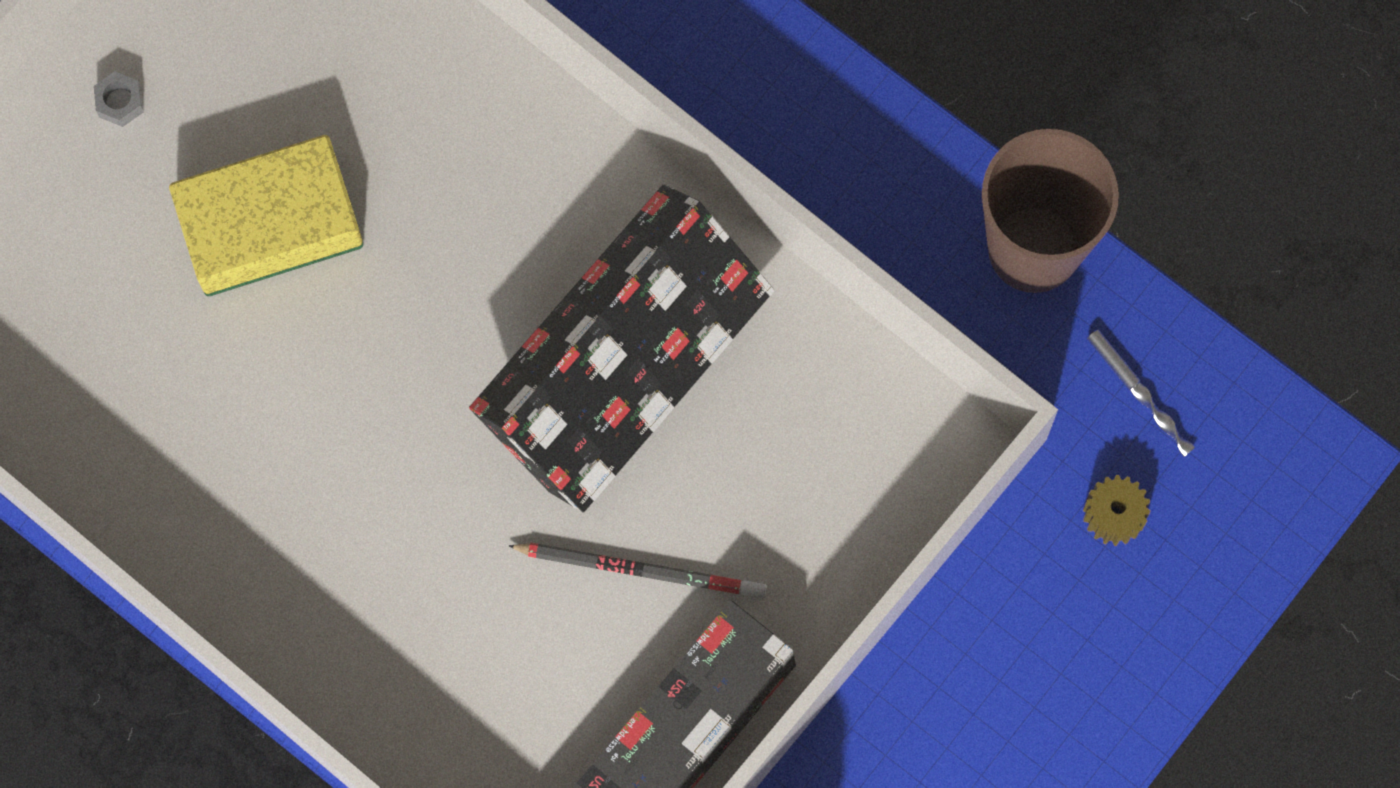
[INFO] distance between the cup seen at x=1046, y=207 and the box seen at x=622, y=347 (m): 0.3
[INFO] depth reading for the box seen at x=622, y=347 (m): 2.1
[INFO] range to the nut seen at x=111, y=86 (m): 2.2
[INFO] the cup seen at x=1046, y=207 depth (from camera) (m): 2.2
[INFO] the surface at x=588, y=143 vs the surface at x=1231, y=190 farther: surface at x=1231, y=190
[INFO] Distance (the surface at x=588, y=143, the nut seen at x=111, y=86) (m): 0.3
[INFO] d(the surface at x=158, y=302, the surface at x=731, y=580) (m): 0.4
[INFO] the surface at x=857, y=279 depth (m): 2.1
